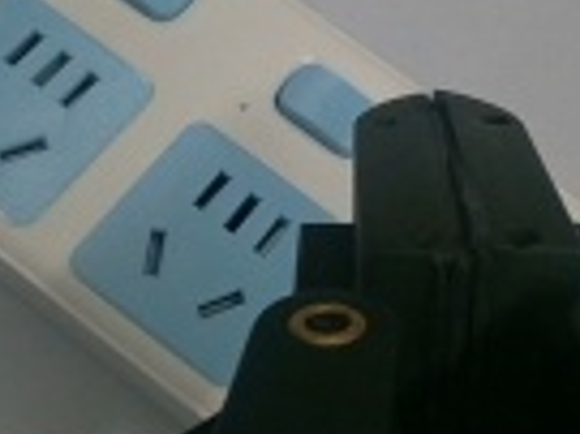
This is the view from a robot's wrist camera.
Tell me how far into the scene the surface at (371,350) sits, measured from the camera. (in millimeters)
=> 70
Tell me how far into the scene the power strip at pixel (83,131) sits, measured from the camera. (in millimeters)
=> 161
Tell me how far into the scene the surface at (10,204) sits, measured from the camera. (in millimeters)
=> 155
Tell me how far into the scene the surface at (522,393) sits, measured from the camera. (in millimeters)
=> 82
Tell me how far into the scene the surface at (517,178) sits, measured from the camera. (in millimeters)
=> 92
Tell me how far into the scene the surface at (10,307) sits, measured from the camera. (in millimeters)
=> 180
